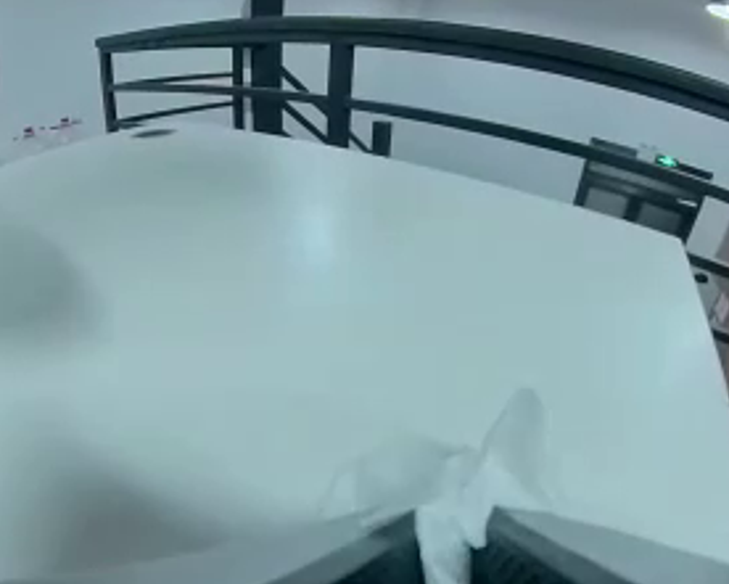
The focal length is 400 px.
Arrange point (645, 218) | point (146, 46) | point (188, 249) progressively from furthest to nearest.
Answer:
1. point (645, 218)
2. point (146, 46)
3. point (188, 249)

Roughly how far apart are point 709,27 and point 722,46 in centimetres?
32.6

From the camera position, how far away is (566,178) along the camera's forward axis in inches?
215.35

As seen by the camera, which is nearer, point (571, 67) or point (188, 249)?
point (188, 249)

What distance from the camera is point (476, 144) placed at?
580.9 cm

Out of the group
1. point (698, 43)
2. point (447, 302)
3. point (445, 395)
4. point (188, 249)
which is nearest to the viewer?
point (445, 395)

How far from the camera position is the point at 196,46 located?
142.0 centimetres

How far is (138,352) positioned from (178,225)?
0.142m

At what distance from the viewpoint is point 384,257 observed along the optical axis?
262 mm

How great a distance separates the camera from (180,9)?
10.454 feet

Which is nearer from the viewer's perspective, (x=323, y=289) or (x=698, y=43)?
(x=323, y=289)

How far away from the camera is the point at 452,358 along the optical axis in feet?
0.597

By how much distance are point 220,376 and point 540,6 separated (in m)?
6.627

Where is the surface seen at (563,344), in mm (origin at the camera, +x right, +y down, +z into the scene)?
(101, 27, 187)

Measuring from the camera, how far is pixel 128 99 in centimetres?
322.7

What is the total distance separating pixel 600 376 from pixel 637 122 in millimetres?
6526

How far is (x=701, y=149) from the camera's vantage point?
4.459 meters

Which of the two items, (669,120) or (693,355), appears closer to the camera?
(693,355)

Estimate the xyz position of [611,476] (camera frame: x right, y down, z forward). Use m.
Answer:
(0.089, 0.070, 0.122)

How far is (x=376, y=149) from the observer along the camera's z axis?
13.723 ft

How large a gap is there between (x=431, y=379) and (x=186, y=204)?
0.266 meters

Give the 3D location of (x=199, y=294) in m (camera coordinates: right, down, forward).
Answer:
(-0.092, 0.001, 0.225)

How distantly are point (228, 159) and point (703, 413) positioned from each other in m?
0.483
